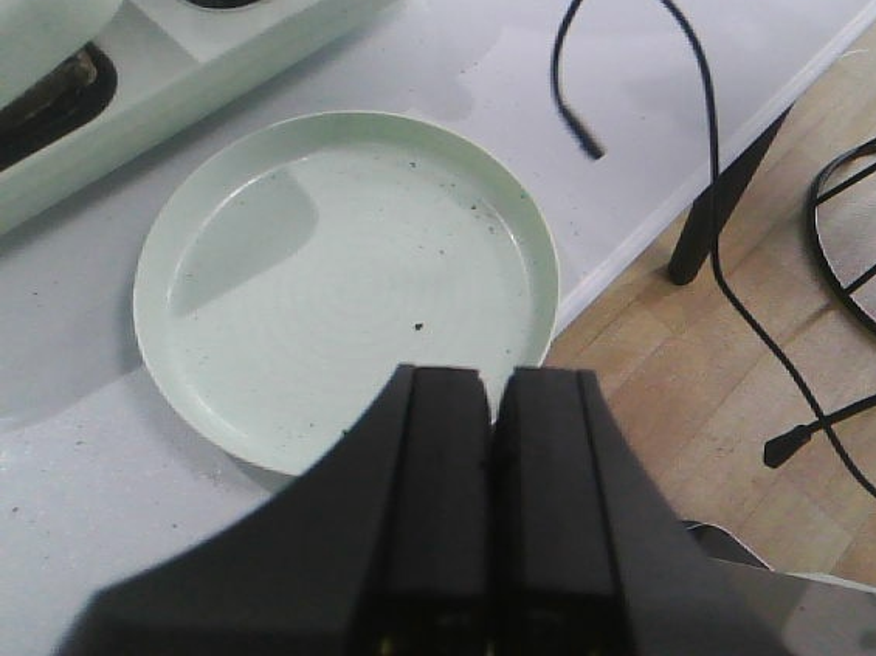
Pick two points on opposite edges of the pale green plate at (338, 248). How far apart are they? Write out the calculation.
Actual span ≈ 18.2 cm
Edge pixels: (142, 348), (538, 213)
Span in the image = √((538 − 142)² + (348 − 213)²) = 418 px
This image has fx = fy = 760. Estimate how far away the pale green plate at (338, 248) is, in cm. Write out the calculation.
Depth = focal length × actual span ÷ span in the image = 760 × 18.2 ÷ 418 = 33.1 cm
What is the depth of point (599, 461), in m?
0.088
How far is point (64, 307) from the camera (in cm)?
33.4
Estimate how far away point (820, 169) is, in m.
1.445
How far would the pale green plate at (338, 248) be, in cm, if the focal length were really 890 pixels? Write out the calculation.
Depth = focal length × actual span ÷ span in the image = 890 × 18.2 ÷ 418 = 38.8 cm
